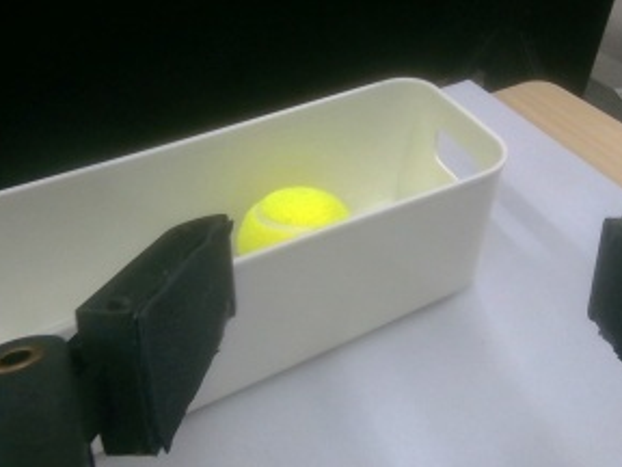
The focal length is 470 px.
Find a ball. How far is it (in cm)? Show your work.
Position in the image: (301, 208)
Endpoints: (238, 231), (334, 196)
Apparent size = sqrt((334 - 238)^2 + (231 - 196)^2) = 102 px
Physical size ≈ 5.4 cm
Depth = focal length * physical size / apparent size = 470 * 5.4 / 102 = 24.9 cm
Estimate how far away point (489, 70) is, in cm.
143.9
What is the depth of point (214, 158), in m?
0.247
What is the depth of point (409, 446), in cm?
21.7
